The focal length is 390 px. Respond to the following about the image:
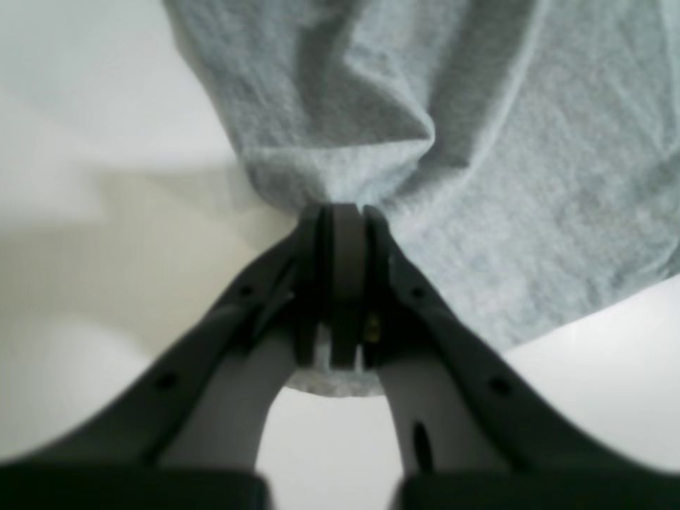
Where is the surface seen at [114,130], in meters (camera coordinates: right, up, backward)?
(-0.096, 0.053, -0.162)

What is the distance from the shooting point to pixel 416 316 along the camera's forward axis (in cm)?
7.9

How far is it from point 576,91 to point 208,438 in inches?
8.38

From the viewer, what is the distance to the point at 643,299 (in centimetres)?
21.3

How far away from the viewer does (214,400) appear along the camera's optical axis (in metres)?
0.065

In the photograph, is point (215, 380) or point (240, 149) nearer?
point (215, 380)

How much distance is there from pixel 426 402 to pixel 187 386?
0.148 feet

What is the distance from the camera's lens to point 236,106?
0.170 m

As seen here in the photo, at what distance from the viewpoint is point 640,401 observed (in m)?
0.209

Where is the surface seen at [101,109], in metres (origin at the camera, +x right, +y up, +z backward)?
(-0.101, 0.062, -0.161)

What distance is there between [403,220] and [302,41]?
95 millimetres

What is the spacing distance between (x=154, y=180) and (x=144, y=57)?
0.177 feet

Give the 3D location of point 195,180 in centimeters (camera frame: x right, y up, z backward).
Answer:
(-6.3, 3.3, -16.7)

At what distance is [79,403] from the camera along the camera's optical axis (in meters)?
0.153

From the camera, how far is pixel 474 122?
16.8 centimetres

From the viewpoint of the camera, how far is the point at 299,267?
95 mm

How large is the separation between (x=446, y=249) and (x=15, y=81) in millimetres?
195

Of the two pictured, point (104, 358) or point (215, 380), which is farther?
point (104, 358)

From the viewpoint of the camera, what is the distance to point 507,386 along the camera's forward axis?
2.51 inches

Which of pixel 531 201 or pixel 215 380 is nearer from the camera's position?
pixel 215 380

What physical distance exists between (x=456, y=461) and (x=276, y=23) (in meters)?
0.185
